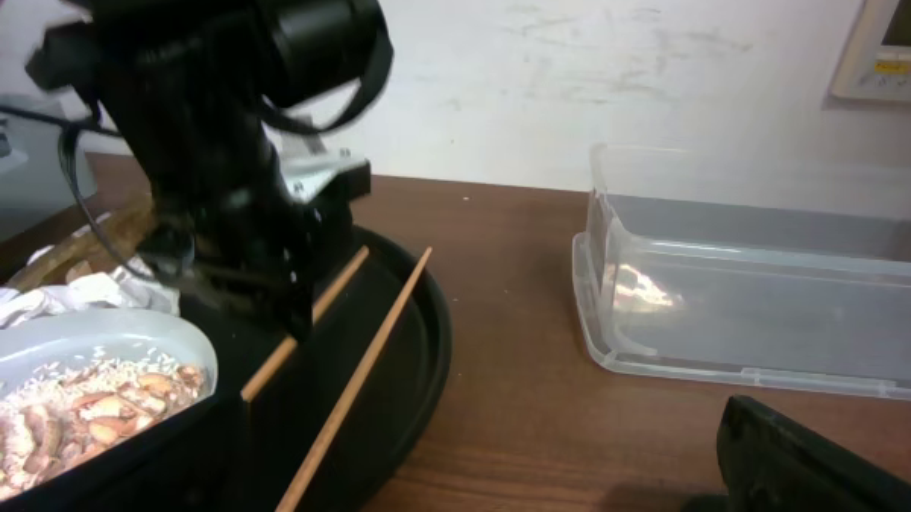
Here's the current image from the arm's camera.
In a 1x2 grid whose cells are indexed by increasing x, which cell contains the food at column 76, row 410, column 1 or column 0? Column 0.
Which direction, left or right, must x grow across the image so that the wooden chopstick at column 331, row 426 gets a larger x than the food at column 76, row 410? Right.
